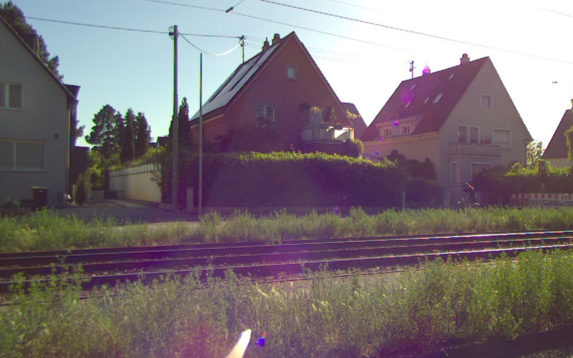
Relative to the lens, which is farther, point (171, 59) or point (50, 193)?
point (50, 193)

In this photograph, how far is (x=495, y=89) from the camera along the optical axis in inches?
1563

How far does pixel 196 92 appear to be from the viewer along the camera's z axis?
24.2m

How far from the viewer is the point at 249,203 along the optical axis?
2539cm

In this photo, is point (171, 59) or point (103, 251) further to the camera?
point (171, 59)

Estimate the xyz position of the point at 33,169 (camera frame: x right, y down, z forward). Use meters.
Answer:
(-12.19, -0.43, 27.58)

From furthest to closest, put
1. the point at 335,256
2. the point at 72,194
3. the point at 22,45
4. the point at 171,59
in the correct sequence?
the point at 72,194
the point at 22,45
the point at 171,59
the point at 335,256

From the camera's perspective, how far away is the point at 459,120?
125 feet

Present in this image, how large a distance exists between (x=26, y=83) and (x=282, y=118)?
43.7 ft

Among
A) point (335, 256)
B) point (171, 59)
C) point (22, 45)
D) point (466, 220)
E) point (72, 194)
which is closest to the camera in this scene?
point (335, 256)

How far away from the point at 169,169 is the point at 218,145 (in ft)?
12.6

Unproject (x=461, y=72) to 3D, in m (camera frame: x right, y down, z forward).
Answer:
(13.55, -7.94, 39.65)

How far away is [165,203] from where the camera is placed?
1079 inches

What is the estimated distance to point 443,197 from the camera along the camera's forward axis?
30.1 m

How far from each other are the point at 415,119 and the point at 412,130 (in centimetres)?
116

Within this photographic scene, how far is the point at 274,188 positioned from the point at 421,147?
56.2ft

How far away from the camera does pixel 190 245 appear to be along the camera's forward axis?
12.5m

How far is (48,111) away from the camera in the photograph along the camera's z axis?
27585mm

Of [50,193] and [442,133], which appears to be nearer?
[50,193]

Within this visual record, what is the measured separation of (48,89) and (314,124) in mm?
13793

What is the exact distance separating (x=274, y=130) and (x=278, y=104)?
1.53 metres

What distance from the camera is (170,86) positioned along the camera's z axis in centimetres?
2475

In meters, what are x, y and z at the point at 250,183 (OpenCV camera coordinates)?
(-1.62, 0.23, 25.32)
